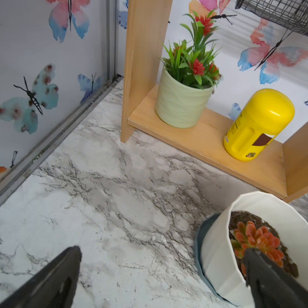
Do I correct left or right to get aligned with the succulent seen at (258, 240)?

Right, as far as I can tell.

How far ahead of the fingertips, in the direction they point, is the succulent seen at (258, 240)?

About 9.4 centimeters along the axis.

